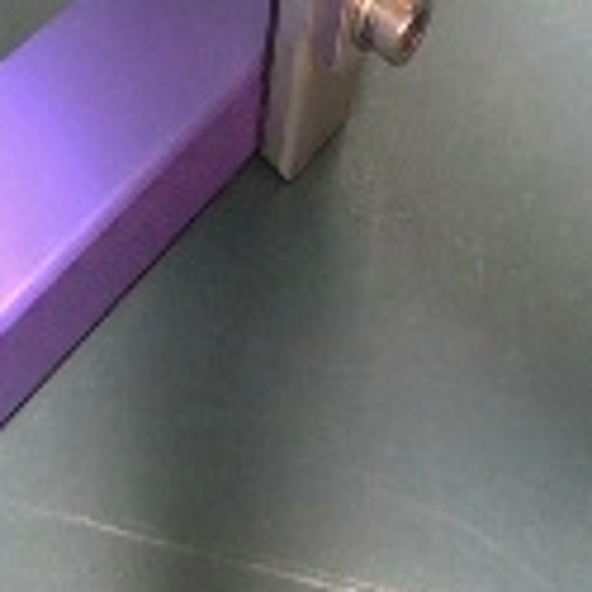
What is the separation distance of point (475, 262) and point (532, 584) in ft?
0.14

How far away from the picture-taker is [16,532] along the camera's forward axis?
110 mm

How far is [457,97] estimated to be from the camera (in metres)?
0.15

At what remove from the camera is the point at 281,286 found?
0.433 ft

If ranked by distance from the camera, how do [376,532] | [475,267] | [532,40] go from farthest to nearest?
[532,40] → [475,267] → [376,532]

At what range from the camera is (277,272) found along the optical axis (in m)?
0.13

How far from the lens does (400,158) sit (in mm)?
146

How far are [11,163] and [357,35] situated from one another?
6.6 centimetres

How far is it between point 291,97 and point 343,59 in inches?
0.45

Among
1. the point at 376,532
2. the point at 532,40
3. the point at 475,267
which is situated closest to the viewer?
the point at 376,532

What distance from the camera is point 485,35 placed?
0.16m

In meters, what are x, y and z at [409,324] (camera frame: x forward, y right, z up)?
(0.132, 0.019, -0.003)

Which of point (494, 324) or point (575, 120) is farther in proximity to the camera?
point (575, 120)

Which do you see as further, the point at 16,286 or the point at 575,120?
the point at 575,120

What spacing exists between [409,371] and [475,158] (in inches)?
1.51

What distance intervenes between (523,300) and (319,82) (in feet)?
0.15

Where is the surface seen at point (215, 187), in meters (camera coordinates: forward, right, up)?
(0.136, -0.015, 0.015)

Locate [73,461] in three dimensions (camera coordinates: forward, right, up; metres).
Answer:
(0.115, -0.035, -0.020)

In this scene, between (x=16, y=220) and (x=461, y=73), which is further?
(x=461, y=73)

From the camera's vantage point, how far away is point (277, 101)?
0.15m

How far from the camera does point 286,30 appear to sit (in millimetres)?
135

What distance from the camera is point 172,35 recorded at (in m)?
0.15
